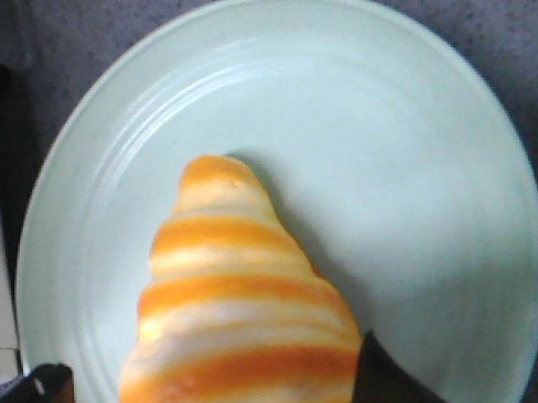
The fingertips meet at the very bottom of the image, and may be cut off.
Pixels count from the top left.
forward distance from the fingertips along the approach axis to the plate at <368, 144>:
9.2 centimetres
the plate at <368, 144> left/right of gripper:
right
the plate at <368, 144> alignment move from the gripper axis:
5.5 centimetres right; 3.9 centimetres up
